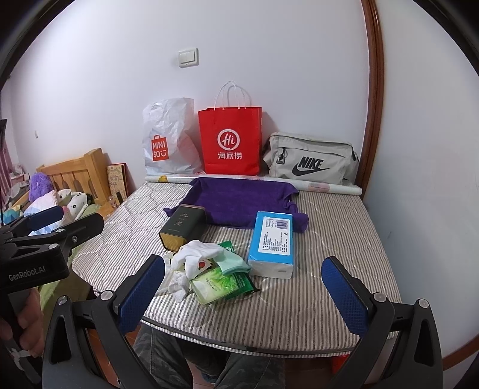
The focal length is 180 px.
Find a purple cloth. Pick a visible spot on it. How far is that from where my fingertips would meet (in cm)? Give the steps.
Where the fingertips would meet: pixel (245, 254), depth: about 12.9 cm
Purple cloth: pixel (232, 201), depth: about 59.7 cm
Forward = object depth - fingertip depth = 59.7 - 12.9 = 46.8 cm
Right of the fingertips: about -3.8 cm
Down from the fingertips: about -4.3 cm
Total distance = sqrt(forward^2 + right^2 + down^2) = sqrt(46.8^2 + (-3.8)^2 + (-4.3)^2) = 47.2 cm
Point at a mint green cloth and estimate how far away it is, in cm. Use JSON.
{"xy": [230, 262], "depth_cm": 33.0}
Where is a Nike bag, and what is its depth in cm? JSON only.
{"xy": [293, 156], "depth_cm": 64.6}
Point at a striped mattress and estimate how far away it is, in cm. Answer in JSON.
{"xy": [292, 319], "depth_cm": 28.7}
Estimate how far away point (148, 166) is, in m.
0.727
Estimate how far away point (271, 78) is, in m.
0.612
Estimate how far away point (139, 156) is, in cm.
87.9
